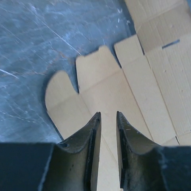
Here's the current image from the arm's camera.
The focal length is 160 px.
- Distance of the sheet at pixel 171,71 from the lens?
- around 10.9 in
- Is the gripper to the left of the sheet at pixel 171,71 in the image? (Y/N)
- Y
